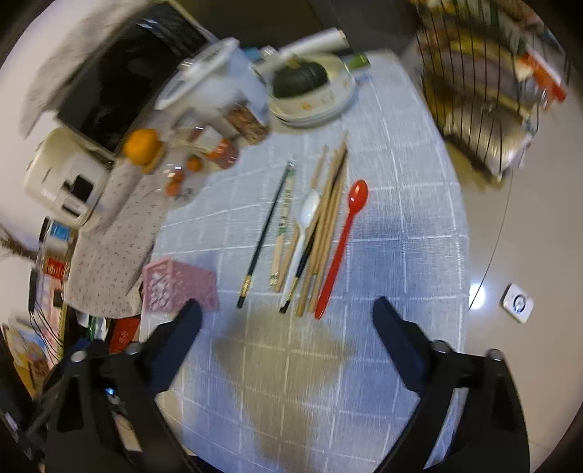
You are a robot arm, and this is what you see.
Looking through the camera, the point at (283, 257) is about 31 cm away.
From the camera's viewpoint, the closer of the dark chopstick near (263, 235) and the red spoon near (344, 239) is the red spoon.
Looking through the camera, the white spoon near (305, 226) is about 30 cm away.
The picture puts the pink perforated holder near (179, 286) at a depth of 28 cm.
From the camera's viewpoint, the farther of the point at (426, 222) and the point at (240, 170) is the point at (240, 170).
